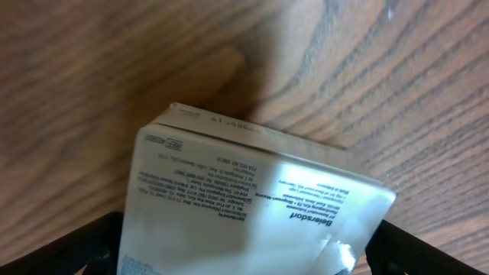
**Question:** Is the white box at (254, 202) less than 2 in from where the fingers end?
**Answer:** yes

